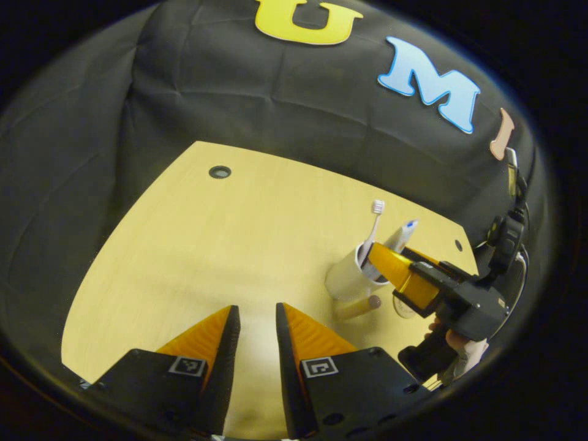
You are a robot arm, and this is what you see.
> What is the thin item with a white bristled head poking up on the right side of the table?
A toothbrush
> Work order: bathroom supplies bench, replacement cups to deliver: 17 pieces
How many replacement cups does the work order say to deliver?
17 pieces
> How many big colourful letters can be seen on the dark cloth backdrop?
Three
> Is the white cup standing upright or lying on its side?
Upright
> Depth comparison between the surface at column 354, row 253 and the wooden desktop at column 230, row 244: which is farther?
the wooden desktop at column 230, row 244
